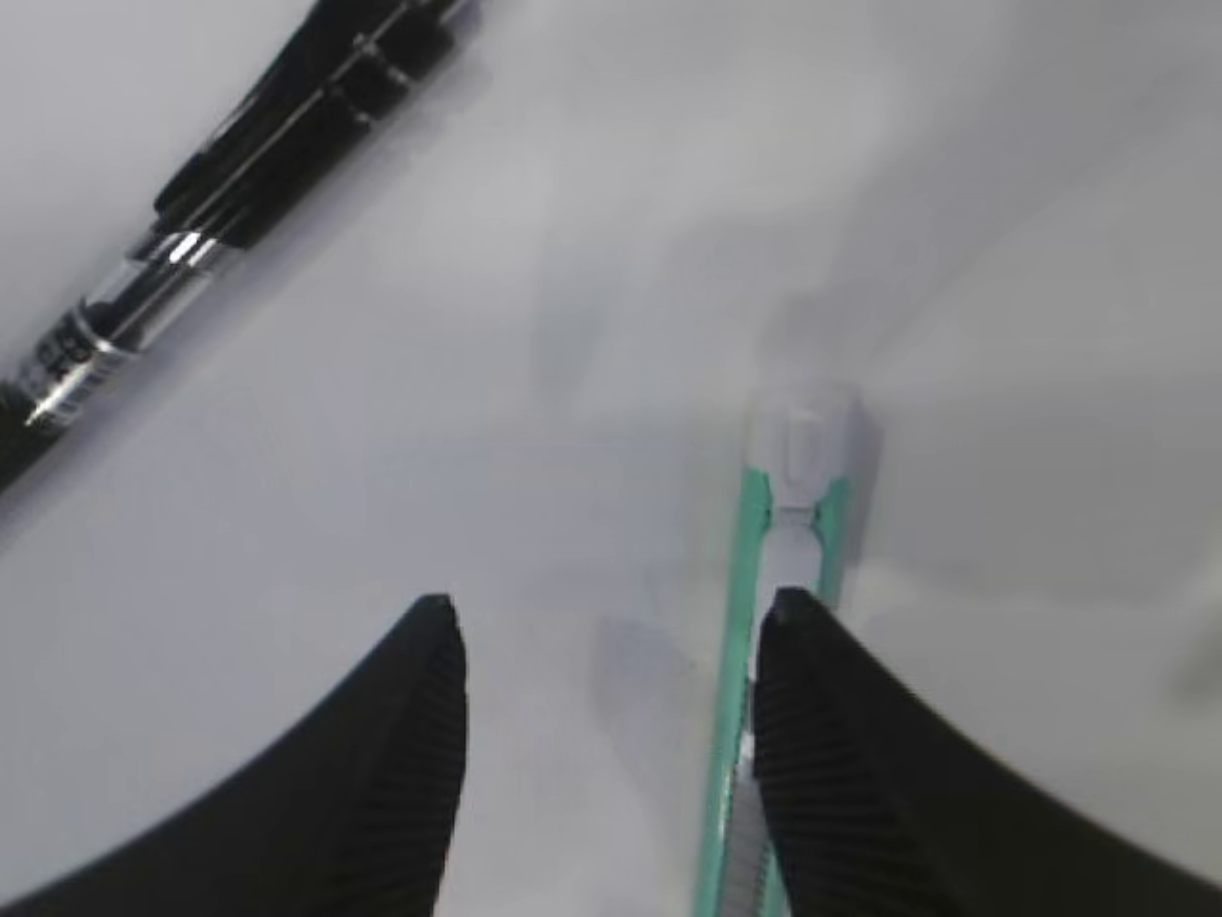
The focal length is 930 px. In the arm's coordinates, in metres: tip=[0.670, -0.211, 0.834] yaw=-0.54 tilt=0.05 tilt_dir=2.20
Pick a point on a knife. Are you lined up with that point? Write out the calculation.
Knife: pixel (787, 501)
Going straight down, the gripper lands at: (611, 503)
Error right in the picture ≈ 0.026 m
Error up in the picture ≈ 0.007 m
Picture right, in the arm's axes = (cos(yaw), sin(yaw)) = (cos(-0.54), sin(-0.54)) = (0.858, -0.514)
Picture up, in the arm's axes = (-sin(yaw), cos(yaw)) = (0.514, 0.858)
Move = error right × picture right + error up × picture up = 0.026 × (0.858, -0.514) + 0.007 × (0.514, 0.858) = (0.026, -0.007) m
New position = tip + move = (0.670, -0.211) + (0.026, -0.007) = (0.696, -0.218) m
Distance to move = √(0.026² + (-0.007)²) = 0.027 m
Lined up (within 0.02 m)? 0.027 ≥ 0.02, so no
